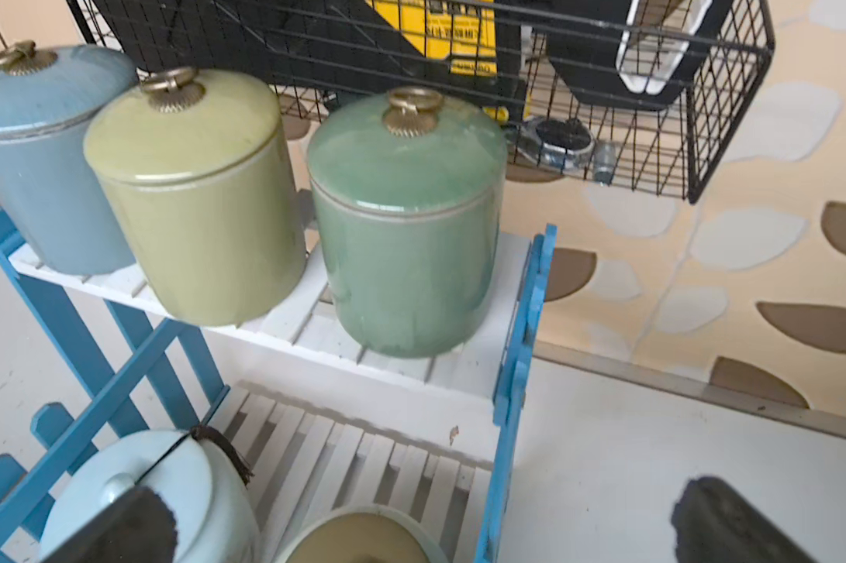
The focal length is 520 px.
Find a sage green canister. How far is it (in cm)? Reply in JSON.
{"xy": [407, 218], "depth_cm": 18.7}
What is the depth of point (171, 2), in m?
0.28
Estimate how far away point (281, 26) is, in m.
0.26
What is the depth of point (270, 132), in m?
0.22
